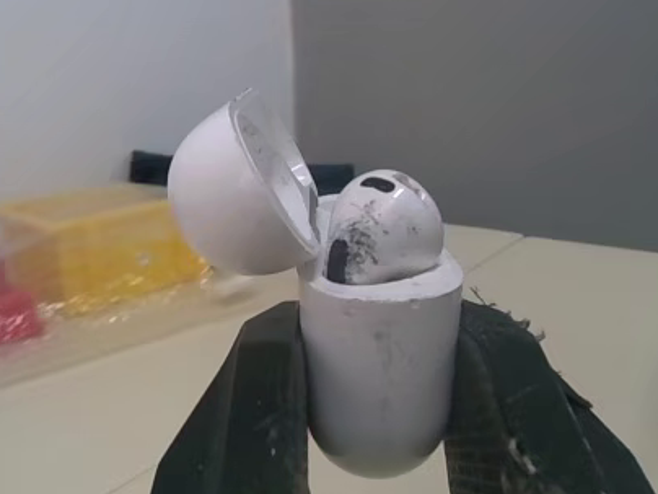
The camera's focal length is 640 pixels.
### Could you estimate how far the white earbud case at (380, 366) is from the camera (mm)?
74 mm, roughly.

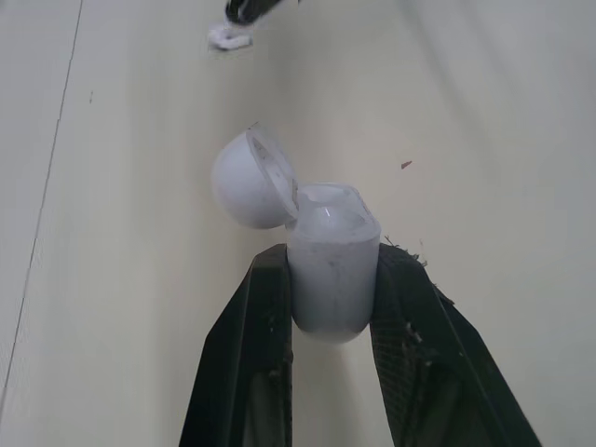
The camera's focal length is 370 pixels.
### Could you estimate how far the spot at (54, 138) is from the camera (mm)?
268 mm, roughly.

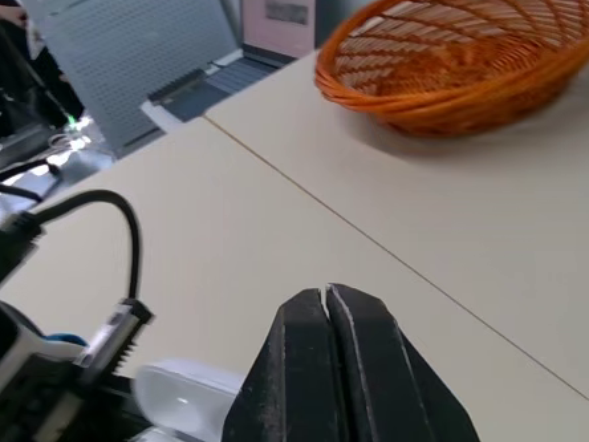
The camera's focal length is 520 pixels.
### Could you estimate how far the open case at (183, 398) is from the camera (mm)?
144 mm, roughly.

